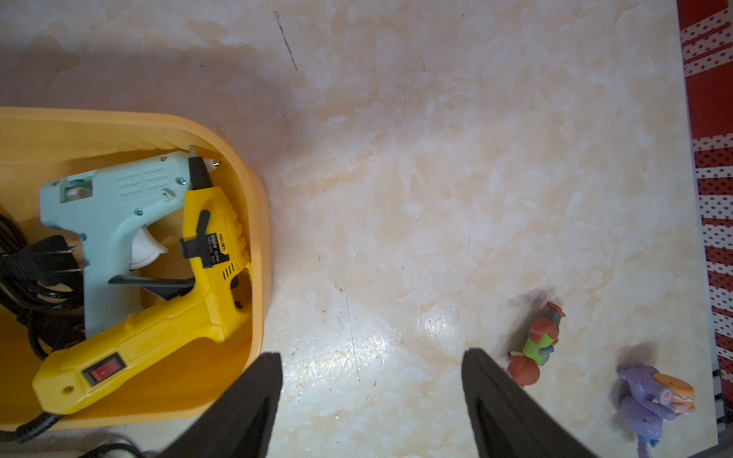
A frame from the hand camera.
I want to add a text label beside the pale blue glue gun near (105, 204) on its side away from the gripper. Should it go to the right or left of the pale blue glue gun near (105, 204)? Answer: Left.
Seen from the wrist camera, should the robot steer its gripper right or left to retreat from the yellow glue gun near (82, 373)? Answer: Right.
